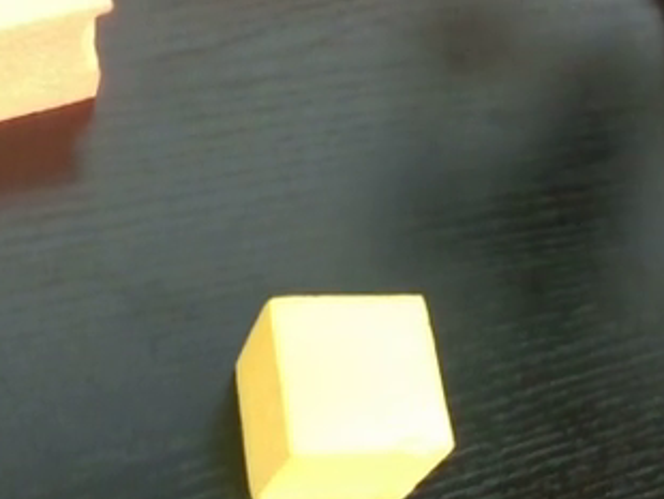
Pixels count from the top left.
Q: is the point at (335,26) nearer to camera compared to the point at (71,78)
A: No.
Q: What's the range from the camera to the point at (408,245)?
A: The camera is separated from the point at (408,245) by 346mm.
Q: Give me the depth of the point at (435,106).
A: Relative to the camera, the point at (435,106) sits at a depth of 375mm.
Q: For this image, determine the depth of the point at (547,76).
A: Looking through the camera, the point at (547,76) is about 393mm away.
